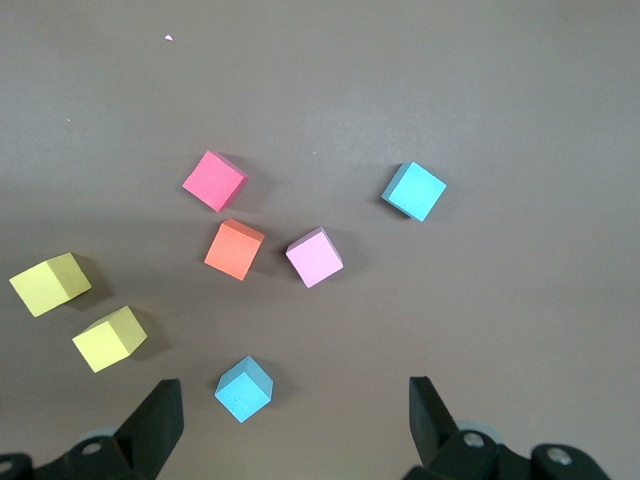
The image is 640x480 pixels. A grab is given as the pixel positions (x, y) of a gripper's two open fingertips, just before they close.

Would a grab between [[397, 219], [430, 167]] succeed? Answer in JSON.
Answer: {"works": true}

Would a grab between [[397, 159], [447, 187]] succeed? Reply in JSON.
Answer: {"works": true}

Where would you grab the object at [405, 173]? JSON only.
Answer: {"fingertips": [[385, 174], [434, 210]]}

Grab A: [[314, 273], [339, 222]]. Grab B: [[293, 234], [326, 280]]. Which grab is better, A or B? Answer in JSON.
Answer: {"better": "B", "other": "finger_hits_object"}

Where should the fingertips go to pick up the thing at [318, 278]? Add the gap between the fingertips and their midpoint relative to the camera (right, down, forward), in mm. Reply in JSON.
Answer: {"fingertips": [[291, 269], [338, 240]], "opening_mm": 82, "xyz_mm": [-11, 20, 570]}

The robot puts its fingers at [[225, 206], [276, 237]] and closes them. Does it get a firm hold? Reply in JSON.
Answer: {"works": false, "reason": "slips"}

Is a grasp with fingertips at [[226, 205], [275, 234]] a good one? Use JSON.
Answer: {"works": false, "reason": "slips"}

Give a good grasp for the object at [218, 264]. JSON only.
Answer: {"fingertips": [[211, 235], [261, 259]]}

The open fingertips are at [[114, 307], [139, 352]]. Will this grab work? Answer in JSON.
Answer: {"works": true}

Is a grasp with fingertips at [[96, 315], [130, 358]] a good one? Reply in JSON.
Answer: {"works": true}

